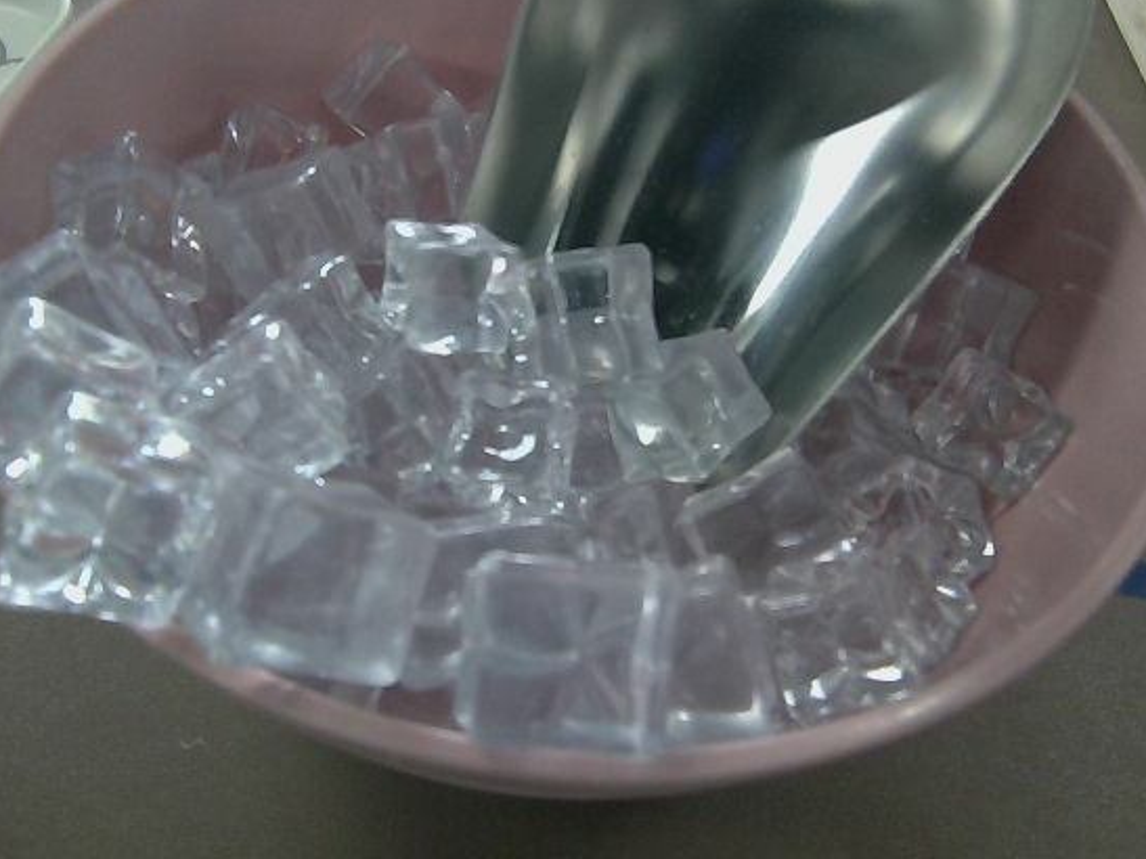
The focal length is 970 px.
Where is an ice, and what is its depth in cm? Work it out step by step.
Pixel: (109, 518)
Endpoints: (88, 613), (130, 403)
Apparent size = √((130 - 88)² + (613 - 403)²) = 214 px
True size ≈ 2.5 cm
Distance from the camera = focal length · true size / apparent size = 970 · 2.5 / 214 = 11.3 cm
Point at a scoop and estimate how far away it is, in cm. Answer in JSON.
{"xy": [719, 124], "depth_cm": 18.8}
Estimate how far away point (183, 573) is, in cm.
10.8
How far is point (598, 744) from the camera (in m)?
0.110
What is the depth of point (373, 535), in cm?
10.9
